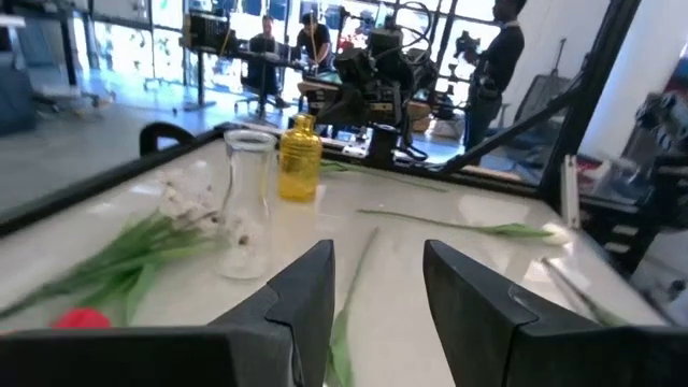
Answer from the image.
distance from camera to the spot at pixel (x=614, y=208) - 71.0 centimeters
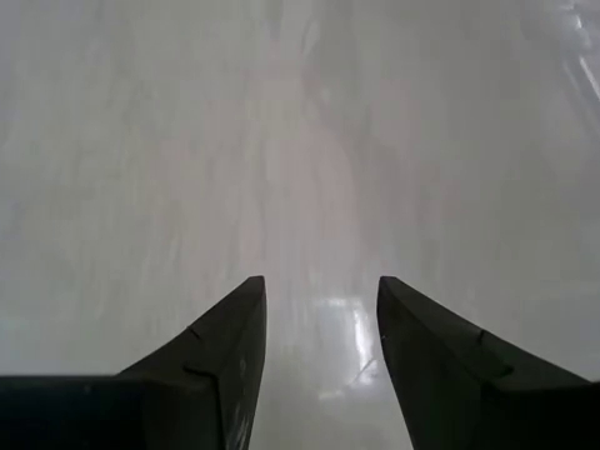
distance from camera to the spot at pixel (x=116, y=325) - 16.4 centimeters
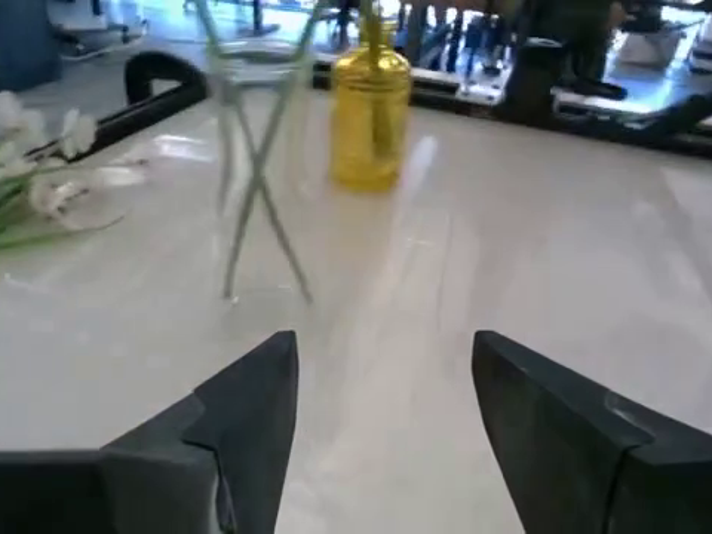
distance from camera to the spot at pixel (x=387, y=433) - 22.3 centimeters
